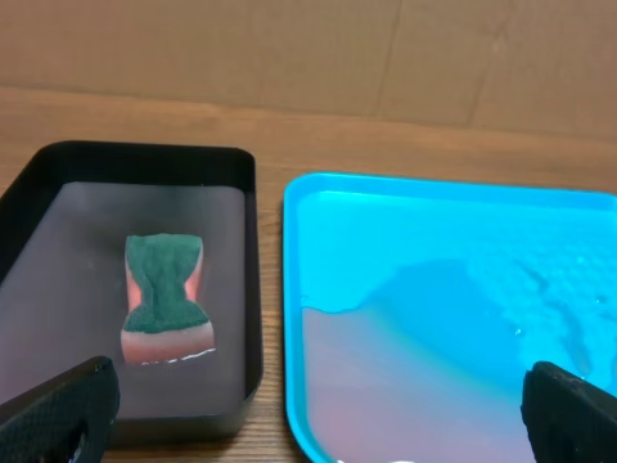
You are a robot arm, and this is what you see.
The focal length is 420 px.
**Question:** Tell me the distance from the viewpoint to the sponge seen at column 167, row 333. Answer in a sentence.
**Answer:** The camera is 247 millimetres from the sponge seen at column 167, row 333.

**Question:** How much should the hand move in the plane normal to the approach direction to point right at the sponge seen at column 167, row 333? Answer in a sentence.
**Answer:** The in-plane displacement from the gripper axis to the sponge seen at column 167, row 333 amounts to 91 millimetres left and 90 millimetres down.

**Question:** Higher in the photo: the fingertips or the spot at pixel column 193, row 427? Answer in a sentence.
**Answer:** In the photo, the fingertips appear higher than the spot at pixel column 193, row 427.

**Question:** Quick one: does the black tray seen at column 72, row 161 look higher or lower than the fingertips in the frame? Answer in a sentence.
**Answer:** The black tray seen at column 72, row 161 is higher in the frame.

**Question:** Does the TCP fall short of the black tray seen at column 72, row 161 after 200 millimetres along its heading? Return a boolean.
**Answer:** True

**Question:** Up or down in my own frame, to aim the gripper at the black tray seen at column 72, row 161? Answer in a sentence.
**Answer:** In gripper coordinates, the vertical direction toward the black tray seen at column 72, row 161 is down.

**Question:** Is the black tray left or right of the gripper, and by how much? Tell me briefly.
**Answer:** 226 millimetres left, approximately.

